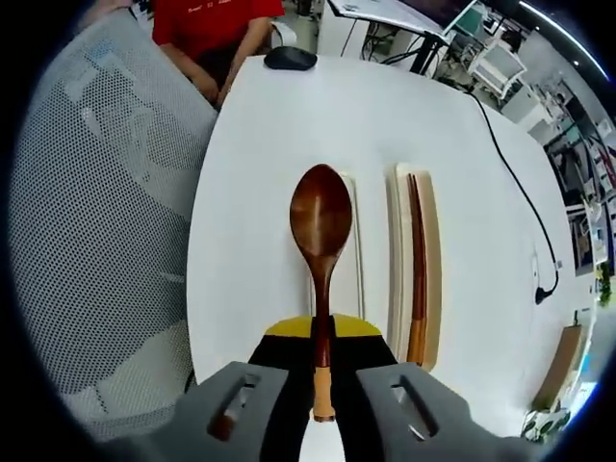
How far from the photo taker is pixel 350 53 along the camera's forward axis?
4.619 feet

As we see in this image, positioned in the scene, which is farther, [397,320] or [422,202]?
[422,202]

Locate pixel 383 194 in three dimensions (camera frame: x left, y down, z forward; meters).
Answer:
(-0.078, -0.036, 0.230)

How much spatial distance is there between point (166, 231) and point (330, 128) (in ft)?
0.798

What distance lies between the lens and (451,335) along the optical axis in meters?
0.186

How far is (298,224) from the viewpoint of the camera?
0.439ft

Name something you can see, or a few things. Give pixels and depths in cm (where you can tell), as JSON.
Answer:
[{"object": "red shirt", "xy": [212, 24]}, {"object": "grey mesh chair", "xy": [95, 221]}, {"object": "pale cutlery case", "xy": [357, 253], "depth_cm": 20.6}, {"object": "black cable", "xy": [515, 173]}, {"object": "dark wooden spoon", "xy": [321, 219], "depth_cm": 13.2}, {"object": "black mouse", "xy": [291, 58], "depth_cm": 27.6}]

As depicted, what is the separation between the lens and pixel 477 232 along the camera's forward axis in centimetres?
23.2

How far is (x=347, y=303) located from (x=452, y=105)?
0.467 meters

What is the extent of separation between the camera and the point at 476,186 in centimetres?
25.8

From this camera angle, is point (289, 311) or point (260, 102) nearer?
point (289, 311)

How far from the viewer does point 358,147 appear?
0.248 m

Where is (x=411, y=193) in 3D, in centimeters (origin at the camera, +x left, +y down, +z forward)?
(-11.5, -3.9, 23.0)

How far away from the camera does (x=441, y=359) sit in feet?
0.578

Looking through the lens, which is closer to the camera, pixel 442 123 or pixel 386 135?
pixel 386 135

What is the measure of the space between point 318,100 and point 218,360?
0.364m

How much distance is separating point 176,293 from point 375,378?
228 mm

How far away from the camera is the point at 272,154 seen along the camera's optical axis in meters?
0.232
